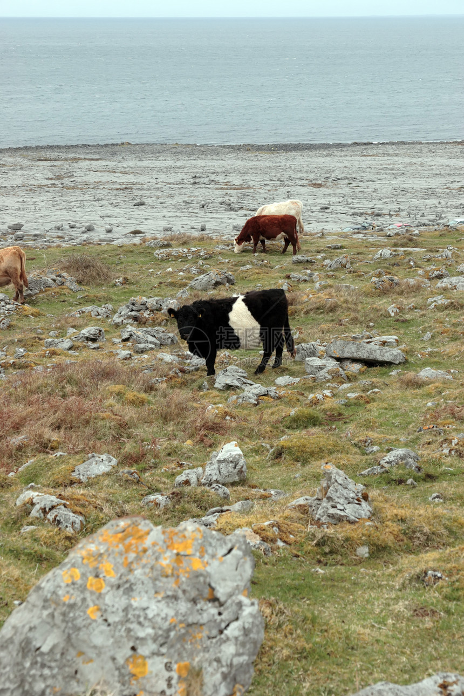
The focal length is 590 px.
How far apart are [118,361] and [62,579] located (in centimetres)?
1141

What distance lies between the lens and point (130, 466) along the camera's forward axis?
29.7 ft

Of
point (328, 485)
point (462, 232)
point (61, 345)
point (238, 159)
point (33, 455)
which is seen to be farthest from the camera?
point (238, 159)

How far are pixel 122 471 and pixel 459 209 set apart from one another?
33.9 meters

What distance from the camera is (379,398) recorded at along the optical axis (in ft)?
38.3

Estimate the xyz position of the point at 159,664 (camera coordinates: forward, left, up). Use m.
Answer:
(3.27, 0.40, -1.74)

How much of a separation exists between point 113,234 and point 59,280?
11.0m

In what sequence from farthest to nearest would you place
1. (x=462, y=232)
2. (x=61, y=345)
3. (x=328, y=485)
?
(x=462, y=232) → (x=61, y=345) → (x=328, y=485)

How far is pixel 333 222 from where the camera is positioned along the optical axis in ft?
115

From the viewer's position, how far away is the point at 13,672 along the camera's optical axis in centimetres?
322

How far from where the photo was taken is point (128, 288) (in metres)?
22.3

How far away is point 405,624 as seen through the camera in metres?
4.93

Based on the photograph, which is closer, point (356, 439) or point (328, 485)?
point (328, 485)

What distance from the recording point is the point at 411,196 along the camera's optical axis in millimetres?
41188

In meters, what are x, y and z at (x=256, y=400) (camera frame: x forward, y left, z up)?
(12.03, -0.50, -1.07)

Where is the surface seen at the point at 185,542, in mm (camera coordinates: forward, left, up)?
(3584, 282, -1173)

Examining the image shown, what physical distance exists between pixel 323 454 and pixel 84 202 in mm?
36515

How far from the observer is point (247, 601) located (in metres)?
3.53

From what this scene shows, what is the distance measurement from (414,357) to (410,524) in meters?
7.65

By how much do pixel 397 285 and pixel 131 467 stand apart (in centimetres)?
1351

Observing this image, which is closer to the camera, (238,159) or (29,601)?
(29,601)

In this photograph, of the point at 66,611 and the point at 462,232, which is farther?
the point at 462,232

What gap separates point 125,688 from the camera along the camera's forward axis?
3.24 meters
